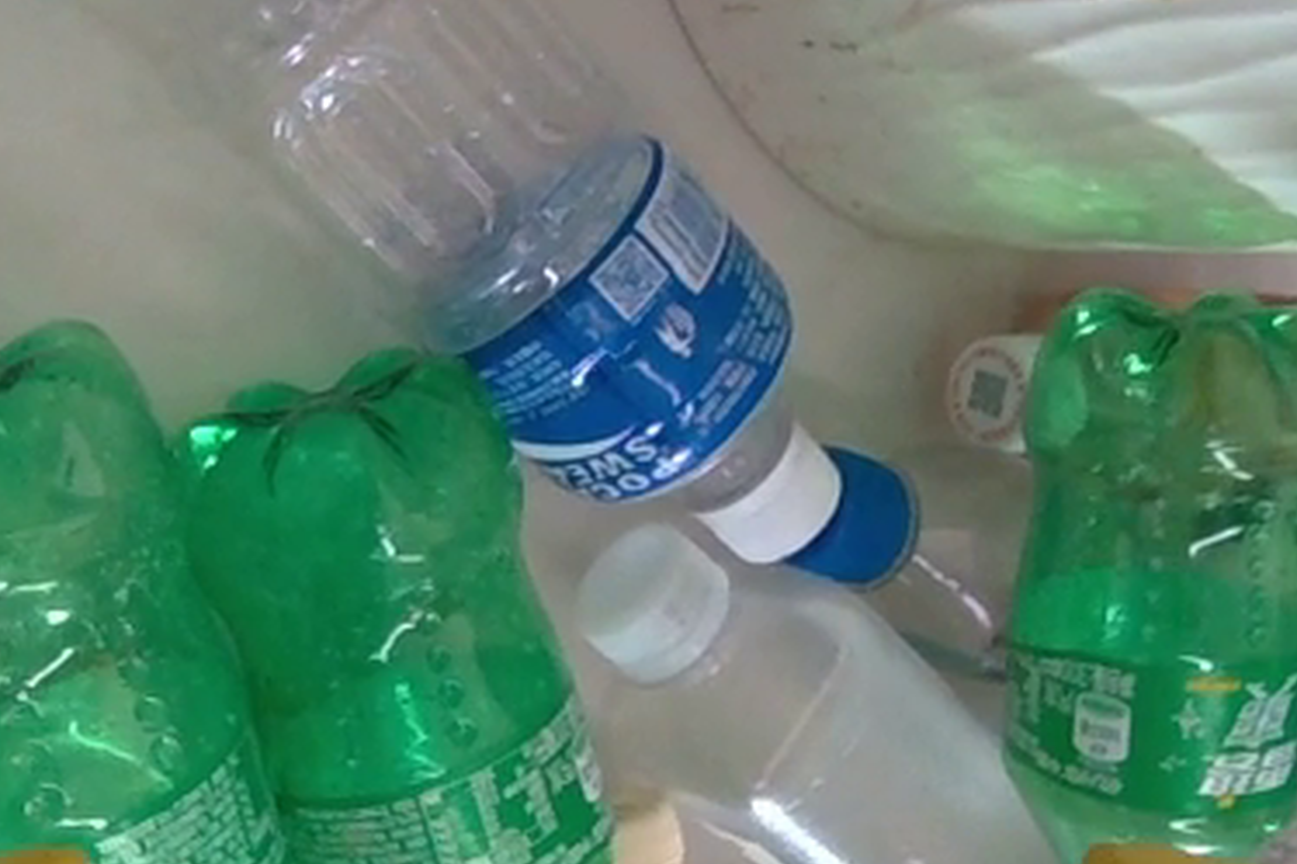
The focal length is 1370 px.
**Question:** Consider two statements: the white cap at (650,595) is to the right of the green Sprite bottle at (1180,432), and the white cap at (650,595) is to the left of the green Sprite bottle at (1180,432). Which statement fails, the first claim or the second claim?
**Answer:** the first claim

**Question:** If the white cap at (650,595) were shoved sideways into the green Sprite bottle at (1180,432), which side of the white cap at (650,595) would take the hit, right or left, as the camera sees it?
**Answer:** right

**Question:** Sweeping a ruler's edge bottom-to-top across the picture, which object does it meet first, the green Sprite bottle at (1180,432) or the white cap at (650,595)?
**Answer:** the white cap

